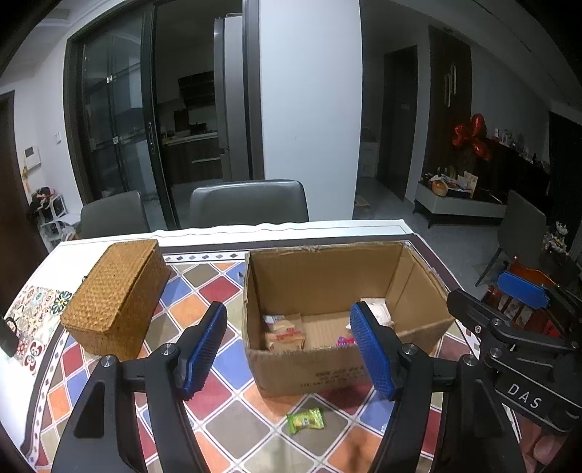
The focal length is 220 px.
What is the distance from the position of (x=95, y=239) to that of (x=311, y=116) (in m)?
1.230

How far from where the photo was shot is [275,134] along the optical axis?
1.168 m

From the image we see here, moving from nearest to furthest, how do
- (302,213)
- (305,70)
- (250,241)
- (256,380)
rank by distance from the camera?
(256,380)
(250,241)
(302,213)
(305,70)

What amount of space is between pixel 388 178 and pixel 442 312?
322.8 cm

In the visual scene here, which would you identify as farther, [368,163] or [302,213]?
[368,163]

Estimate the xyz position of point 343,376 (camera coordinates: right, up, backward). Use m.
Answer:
(0.064, -0.148, -0.223)

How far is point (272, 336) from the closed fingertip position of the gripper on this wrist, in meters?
0.193

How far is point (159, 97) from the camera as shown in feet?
8.063

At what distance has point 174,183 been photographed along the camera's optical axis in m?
3.125

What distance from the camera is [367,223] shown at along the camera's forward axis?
2.140ft

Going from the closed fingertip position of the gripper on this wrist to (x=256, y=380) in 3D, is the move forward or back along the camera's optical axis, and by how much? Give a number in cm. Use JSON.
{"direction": "forward", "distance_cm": 8.1}

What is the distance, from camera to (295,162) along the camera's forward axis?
4.189ft

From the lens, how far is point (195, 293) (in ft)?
1.401

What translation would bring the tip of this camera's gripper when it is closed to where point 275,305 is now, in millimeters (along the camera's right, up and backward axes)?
(-19, -56, -214)

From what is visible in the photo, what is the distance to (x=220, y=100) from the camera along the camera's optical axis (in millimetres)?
1218

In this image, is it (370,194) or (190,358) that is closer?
(190,358)

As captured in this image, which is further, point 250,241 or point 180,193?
point 180,193

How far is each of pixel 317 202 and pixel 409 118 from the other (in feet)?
6.431

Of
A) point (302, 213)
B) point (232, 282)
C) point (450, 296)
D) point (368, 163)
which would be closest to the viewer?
point (450, 296)

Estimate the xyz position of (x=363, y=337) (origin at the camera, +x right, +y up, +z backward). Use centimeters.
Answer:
(3.6, -4.3, -9.7)

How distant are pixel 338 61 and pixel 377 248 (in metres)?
1.228

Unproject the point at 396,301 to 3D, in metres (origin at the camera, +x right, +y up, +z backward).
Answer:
(0.177, -0.088, -0.329)

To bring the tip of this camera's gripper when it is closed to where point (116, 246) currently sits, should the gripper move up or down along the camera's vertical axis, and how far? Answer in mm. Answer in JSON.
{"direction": "up", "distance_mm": 37}

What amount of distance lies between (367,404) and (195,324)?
314 millimetres

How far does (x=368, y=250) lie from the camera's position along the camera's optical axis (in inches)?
11.84

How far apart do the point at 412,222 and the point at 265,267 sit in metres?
2.318

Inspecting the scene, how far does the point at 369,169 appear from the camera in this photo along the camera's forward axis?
10.640 feet
